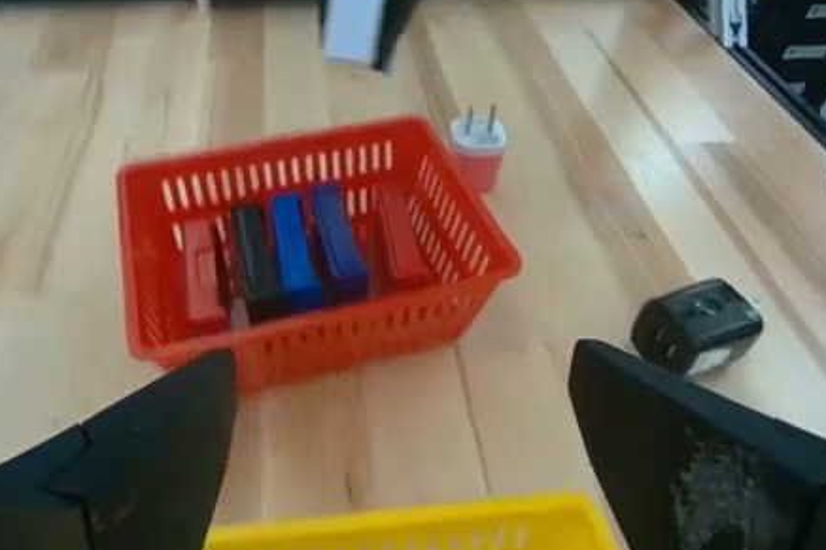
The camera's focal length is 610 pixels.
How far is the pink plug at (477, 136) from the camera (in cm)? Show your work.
Actual span ≈ 4.9 cm
Edge pixels: (468, 107), (495, 188)
Apparent span = √((495 − 468)² + (188 − 107)²) = 85 px
Depth = focal length × actual span / apparent span = 610 × 4.9 / 85 = 35.2 cm
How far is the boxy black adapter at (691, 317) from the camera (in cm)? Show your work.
Actual span ≈ 3.2 cm
Edge pixels: (680, 288), (708, 358)
Apparent span = √((708 − 680)² + (358 − 288)²) = 75 px
Depth = focal length × actual span / apparent span = 610 × 3.2 / 75 = 26.0 cm
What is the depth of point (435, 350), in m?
0.28
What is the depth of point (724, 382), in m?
0.27
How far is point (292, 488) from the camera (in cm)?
23.9
